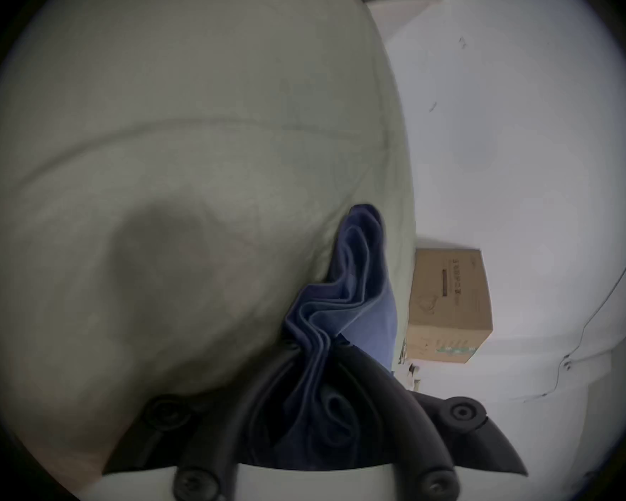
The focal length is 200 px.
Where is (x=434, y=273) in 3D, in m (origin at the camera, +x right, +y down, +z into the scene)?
(0.757, 0.146, 1.114)

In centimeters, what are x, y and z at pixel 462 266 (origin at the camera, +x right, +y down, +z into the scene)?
(95.1, 11.0, 105.5)

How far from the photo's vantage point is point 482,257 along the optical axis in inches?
40.73

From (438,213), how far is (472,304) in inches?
22.27

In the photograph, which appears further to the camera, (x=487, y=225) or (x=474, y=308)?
(x=487, y=225)

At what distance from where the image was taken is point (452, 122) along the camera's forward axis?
26.55 inches

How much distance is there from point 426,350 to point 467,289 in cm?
43.5

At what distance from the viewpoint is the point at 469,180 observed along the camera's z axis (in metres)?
0.821

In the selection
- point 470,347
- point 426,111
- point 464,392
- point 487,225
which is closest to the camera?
point 426,111

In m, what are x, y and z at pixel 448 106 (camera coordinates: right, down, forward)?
(0.626, -0.664, 0.634)

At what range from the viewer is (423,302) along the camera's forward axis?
3.268ft

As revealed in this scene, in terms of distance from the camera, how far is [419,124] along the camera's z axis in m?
0.765

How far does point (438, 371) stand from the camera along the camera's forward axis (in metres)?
2.333

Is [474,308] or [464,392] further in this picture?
[464,392]

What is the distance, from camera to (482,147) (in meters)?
0.671

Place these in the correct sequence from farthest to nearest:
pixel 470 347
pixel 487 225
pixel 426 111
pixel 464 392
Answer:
pixel 464 392 > pixel 487 225 > pixel 470 347 > pixel 426 111

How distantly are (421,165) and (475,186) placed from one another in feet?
1.097

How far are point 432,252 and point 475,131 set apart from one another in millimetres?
840

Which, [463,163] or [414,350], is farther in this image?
[414,350]

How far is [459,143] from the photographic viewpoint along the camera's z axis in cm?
72.7

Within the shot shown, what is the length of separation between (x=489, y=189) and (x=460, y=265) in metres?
0.516

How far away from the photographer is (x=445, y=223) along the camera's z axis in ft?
3.489

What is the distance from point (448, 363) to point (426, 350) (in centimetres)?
25.9
